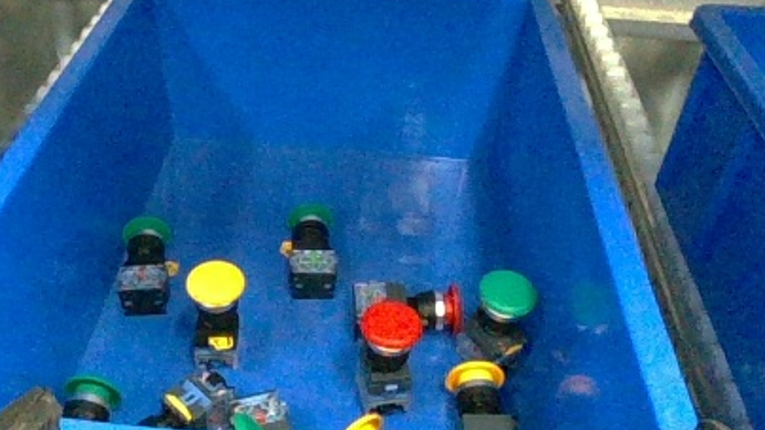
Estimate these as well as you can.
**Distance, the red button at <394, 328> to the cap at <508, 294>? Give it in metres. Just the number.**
0.09

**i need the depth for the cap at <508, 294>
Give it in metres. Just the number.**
0.51

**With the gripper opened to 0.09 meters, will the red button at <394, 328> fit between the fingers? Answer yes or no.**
yes

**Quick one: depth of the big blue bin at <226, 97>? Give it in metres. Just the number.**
0.75

